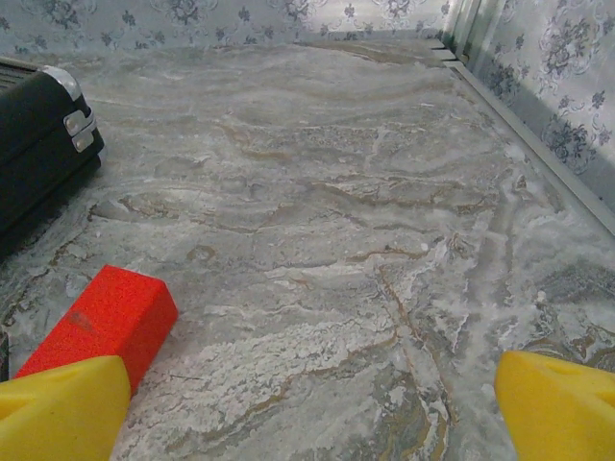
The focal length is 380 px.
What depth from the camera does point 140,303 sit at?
149 mm

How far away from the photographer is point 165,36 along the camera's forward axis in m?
0.392

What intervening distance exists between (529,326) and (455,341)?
0.040 metres

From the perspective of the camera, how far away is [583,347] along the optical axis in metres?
0.175

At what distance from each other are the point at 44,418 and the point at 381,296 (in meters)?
0.150

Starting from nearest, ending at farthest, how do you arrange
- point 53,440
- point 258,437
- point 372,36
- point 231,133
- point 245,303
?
point 53,440, point 258,437, point 245,303, point 231,133, point 372,36

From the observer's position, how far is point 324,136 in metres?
0.278

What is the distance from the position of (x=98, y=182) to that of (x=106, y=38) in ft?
0.771

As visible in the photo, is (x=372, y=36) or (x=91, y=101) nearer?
(x=91, y=101)

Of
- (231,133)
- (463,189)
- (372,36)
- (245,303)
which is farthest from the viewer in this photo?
(372,36)

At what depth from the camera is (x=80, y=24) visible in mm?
370

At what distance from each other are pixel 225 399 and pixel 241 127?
19.6 centimetres

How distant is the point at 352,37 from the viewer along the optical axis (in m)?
0.432

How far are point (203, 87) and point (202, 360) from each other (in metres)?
0.241

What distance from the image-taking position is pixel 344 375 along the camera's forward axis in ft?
0.534

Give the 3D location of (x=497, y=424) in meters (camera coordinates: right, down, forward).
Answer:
(0.077, 0.079, 0.151)

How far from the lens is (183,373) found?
160mm

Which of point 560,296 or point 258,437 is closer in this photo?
point 258,437

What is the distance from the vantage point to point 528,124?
38.5 cm

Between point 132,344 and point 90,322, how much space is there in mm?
18

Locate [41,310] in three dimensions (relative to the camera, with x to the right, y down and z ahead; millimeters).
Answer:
(-127, 38, 177)

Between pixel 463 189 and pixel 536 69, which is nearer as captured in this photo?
pixel 463 189

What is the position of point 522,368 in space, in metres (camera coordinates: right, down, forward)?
(0.046, 0.030, 0.081)
